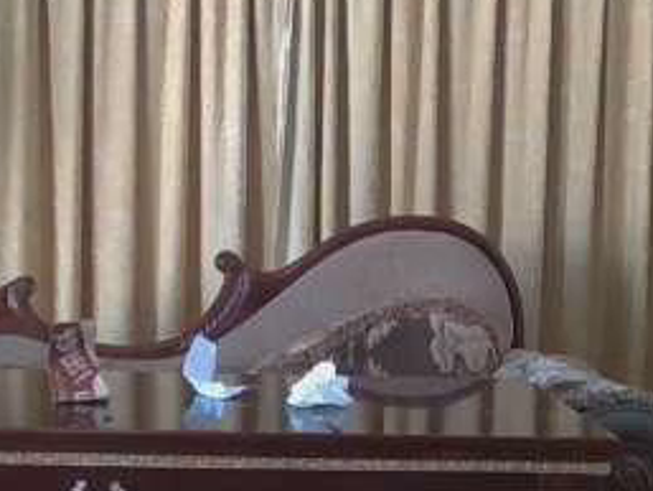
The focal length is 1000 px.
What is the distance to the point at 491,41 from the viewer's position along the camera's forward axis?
3345 mm

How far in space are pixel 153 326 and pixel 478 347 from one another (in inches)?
48.08

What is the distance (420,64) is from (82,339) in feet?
7.323

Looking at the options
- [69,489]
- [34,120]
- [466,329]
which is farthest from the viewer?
[34,120]

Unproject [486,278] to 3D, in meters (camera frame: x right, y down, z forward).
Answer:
(0.437, 0.092, 2.738)

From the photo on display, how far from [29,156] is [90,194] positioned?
0.230 metres

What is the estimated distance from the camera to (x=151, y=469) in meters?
1.114

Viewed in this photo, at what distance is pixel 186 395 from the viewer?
134.1 centimetres

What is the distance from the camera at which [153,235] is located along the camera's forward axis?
3260 mm

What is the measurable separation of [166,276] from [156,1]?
887 mm

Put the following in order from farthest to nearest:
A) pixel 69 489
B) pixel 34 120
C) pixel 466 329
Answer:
pixel 34 120 > pixel 466 329 > pixel 69 489

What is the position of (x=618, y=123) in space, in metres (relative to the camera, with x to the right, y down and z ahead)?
(0.970, -0.402, 3.372)

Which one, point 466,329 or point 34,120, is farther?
point 34,120

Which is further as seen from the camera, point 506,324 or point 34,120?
point 34,120

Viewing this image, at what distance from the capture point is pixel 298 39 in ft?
10.703

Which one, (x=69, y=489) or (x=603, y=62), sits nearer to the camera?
(x=69, y=489)

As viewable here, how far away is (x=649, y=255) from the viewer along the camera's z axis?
11.027 ft

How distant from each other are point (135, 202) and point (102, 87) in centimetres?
38.1

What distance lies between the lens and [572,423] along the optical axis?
1.209 m

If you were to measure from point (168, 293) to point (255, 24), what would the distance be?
3.016ft

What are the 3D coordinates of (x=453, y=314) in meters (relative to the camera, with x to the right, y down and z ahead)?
(0.318, 0.174, 2.505)

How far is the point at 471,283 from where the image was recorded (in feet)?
8.898

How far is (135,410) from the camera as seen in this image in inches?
48.64
